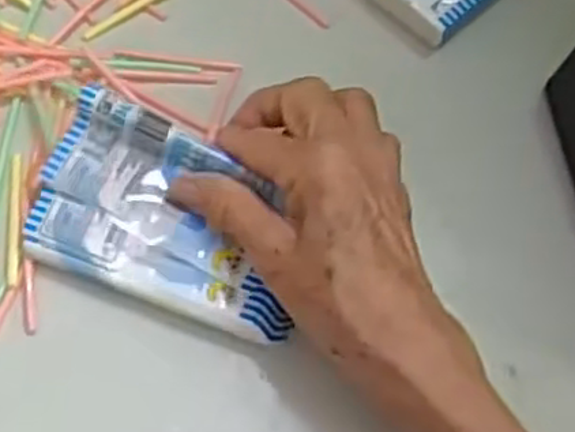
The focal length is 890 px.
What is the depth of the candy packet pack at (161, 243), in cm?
37.4
